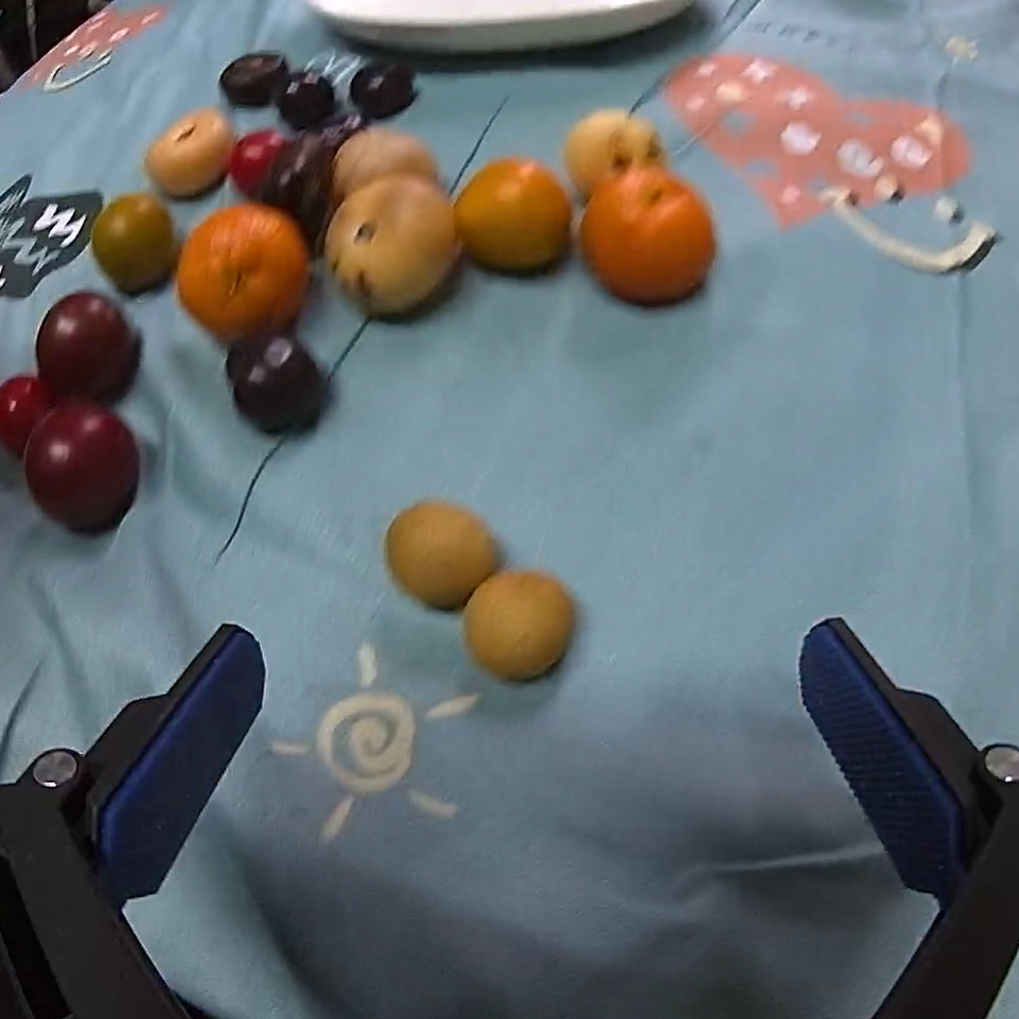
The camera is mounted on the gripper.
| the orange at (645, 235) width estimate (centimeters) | 4.3 |
